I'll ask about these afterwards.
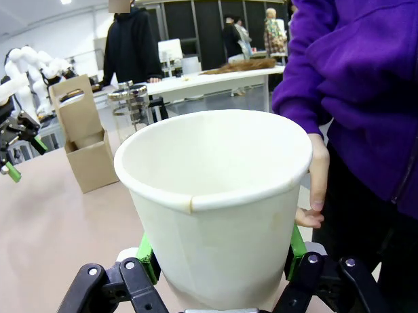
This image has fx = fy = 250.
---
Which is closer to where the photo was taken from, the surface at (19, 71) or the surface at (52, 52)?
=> surface at (19, 71)
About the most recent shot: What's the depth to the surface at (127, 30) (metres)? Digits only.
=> 1.74
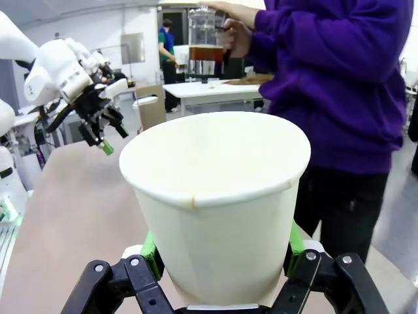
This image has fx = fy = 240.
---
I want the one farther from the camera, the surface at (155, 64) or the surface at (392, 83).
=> surface at (155, 64)
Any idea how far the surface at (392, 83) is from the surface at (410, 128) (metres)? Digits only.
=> 2.54
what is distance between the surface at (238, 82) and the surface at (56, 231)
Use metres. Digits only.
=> 1.98
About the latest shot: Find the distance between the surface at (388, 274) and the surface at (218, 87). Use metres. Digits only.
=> 1.91
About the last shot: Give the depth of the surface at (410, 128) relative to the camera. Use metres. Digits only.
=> 1.98
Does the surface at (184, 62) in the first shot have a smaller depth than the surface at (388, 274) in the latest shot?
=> no
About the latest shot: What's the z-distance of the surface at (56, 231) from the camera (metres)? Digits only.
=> 0.43
